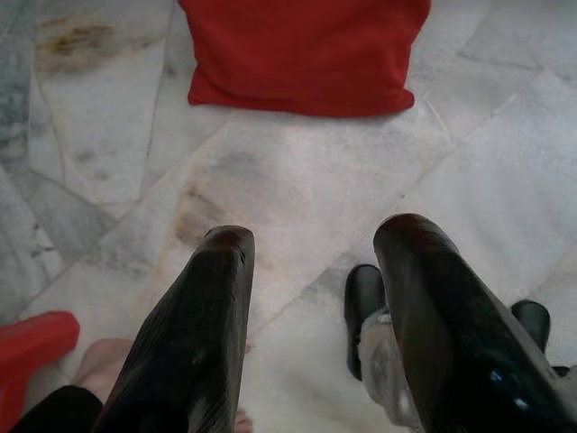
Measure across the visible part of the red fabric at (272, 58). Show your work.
Real size ~ 32.4 cm
Edge pixels: (196, 58), (408, 58)
Size in the image = 408 - 196 = 212 px
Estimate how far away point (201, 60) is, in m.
0.583
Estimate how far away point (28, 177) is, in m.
0.682
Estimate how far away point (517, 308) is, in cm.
60.9
